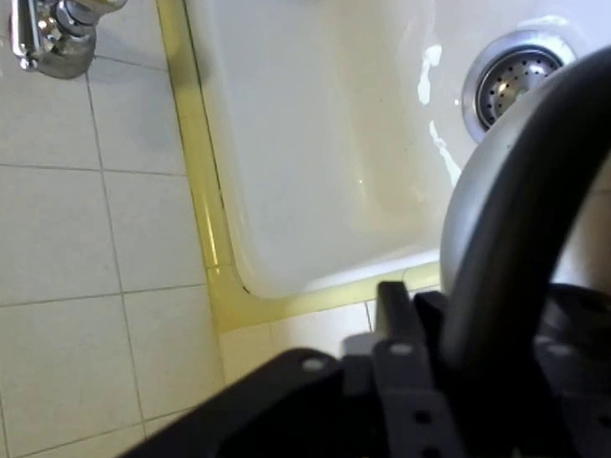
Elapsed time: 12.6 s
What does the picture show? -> A black gripper and a silver object with a curved black handle are seen from above beside a white sink in a tiled counter.
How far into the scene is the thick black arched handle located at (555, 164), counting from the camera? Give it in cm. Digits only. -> 11.1
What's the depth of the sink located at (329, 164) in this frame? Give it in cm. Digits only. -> 66.5
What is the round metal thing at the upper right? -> It is a sink drain with a perforated strainer.
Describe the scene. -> A white sink with yellow trim is set into a counter of pale square tiles, with part of a chrome fixture at the upper left. In the foreground, a black gripper is at a rounded silver object with a thick, curved black handle. A metal drain with small holes is visible in the sink.
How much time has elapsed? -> 12.6 s
